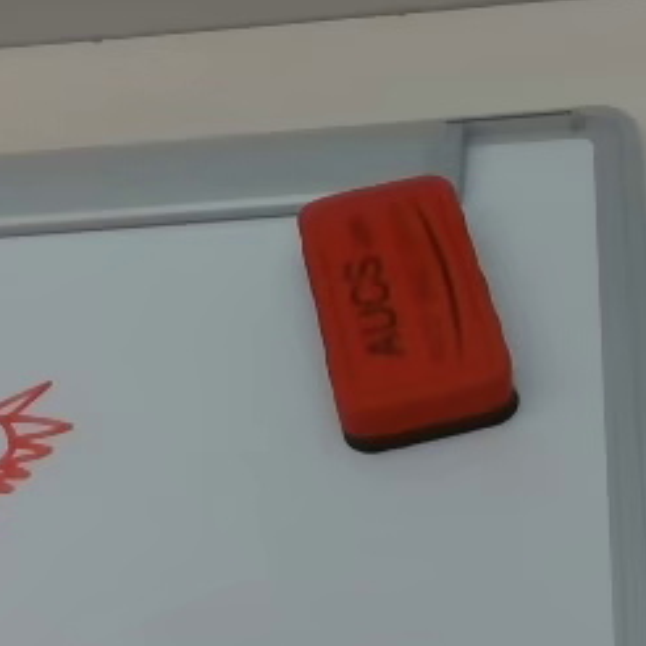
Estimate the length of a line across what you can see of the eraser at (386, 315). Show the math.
Physical size ~ 5.6 cm
Opposite edges: (321, 331), (490, 292)
Size in pixels = sqrt((490 - 321)**2 + (331 - 292)**2) = 173 px
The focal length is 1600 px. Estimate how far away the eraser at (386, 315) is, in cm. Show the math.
Distance from the camera = focal length * physical size / size in pixels = 1600 * 5.6 / 173 = 51.8 cm
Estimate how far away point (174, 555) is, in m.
0.484
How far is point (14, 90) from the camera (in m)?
0.669
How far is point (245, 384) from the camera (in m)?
0.530
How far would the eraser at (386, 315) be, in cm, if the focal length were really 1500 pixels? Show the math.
Distance from the camera = focal length * physical size / size in pixels = 1500 * 5.6 / 173 = 48.6 cm
